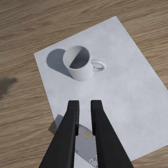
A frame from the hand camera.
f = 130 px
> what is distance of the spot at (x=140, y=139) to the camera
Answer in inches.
12.3 in
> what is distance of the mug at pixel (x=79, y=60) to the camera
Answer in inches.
15.8 in
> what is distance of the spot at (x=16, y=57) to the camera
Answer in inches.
18.0 in
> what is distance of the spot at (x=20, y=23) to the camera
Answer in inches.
20.0 in
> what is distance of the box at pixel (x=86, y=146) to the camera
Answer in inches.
10.2 in
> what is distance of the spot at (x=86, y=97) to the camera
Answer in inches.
14.5 in
